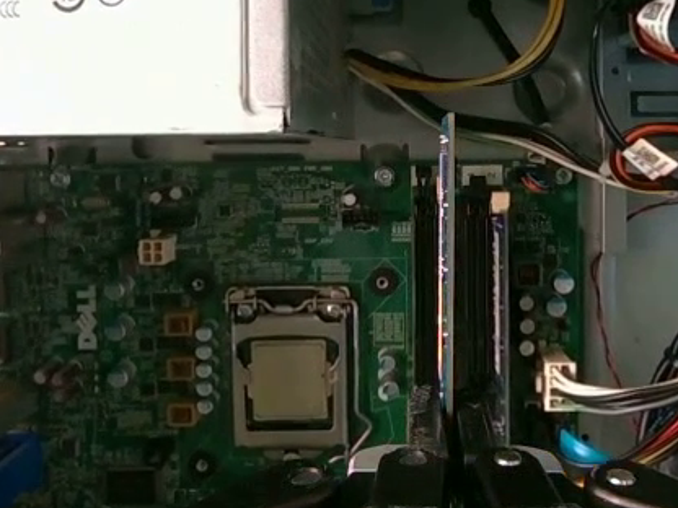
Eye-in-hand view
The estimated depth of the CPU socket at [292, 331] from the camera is 10in.
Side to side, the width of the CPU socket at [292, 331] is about 2in.
